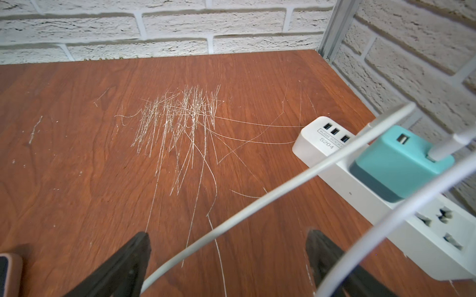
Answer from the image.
gripper-frame in-plane end effector move to the teal charger at (x=397, y=164) (millimetres; positive means right and up) = [129, 18]
offset to the white power strip at (x=322, y=144), gripper frame (millimetres; count right and up and forward as positive) = [104, 4, 111]
end effector to the teal charger at (x=397, y=164) axial (millimetres) = 48
